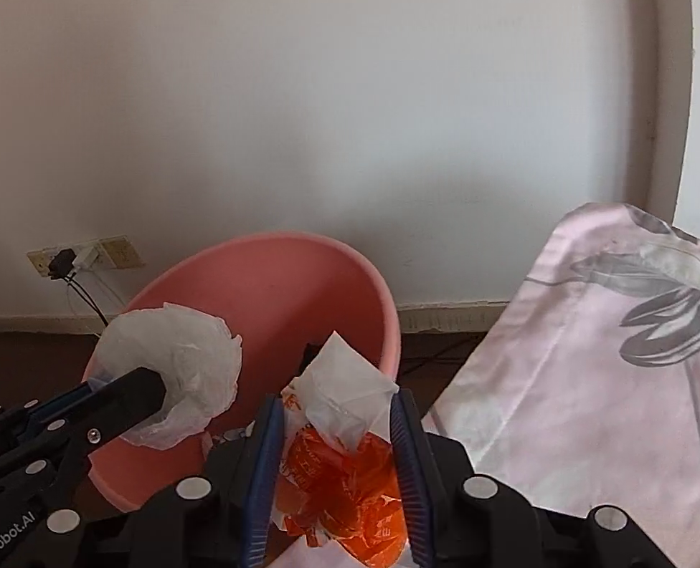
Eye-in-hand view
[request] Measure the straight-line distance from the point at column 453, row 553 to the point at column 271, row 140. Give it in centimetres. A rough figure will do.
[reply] 66cm
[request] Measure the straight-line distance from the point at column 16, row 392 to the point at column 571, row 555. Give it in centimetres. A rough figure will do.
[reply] 155cm
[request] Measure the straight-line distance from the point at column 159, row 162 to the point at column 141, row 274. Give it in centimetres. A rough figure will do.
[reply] 33cm
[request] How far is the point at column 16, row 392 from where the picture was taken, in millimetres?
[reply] 1100mm
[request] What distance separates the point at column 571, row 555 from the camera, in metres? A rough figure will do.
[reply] 0.06m
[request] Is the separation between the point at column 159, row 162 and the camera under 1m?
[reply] Yep
